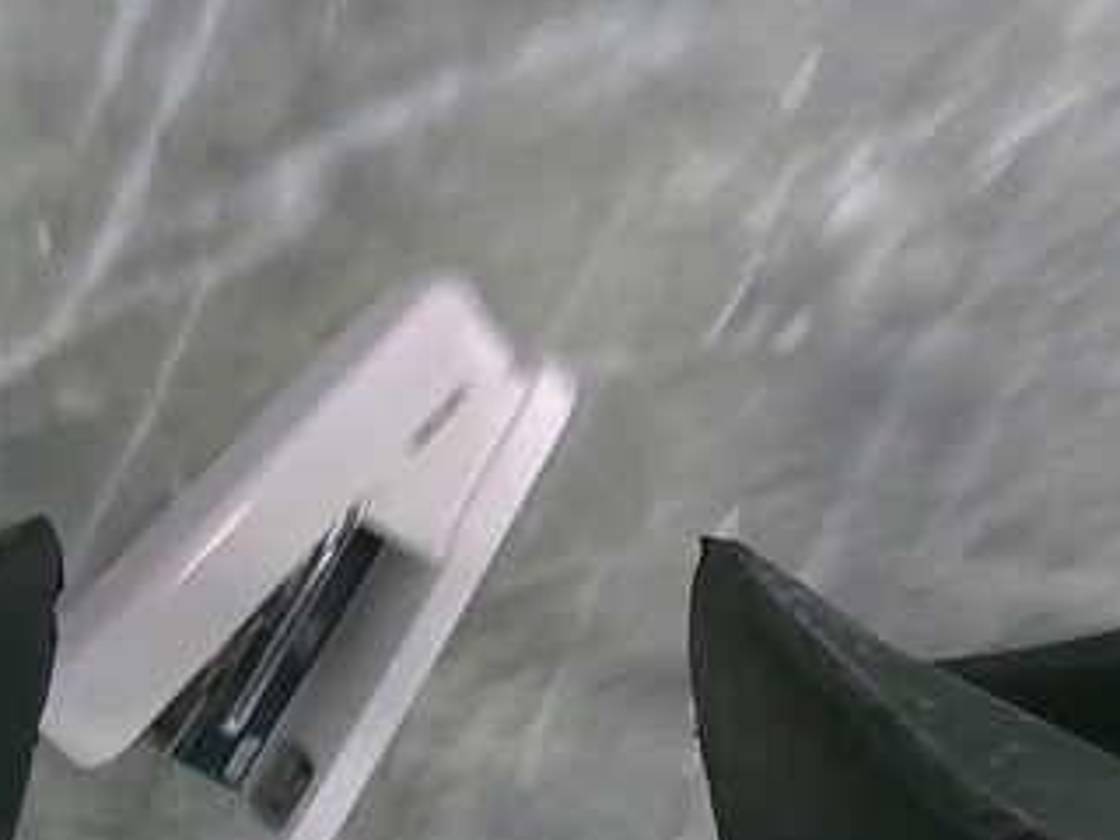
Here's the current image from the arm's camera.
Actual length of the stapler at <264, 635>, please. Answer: In real life, the stapler at <264, 635> is about 0.097 metres long.
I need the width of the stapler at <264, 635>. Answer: The stapler at <264, 635> measures 0.052 metres across.
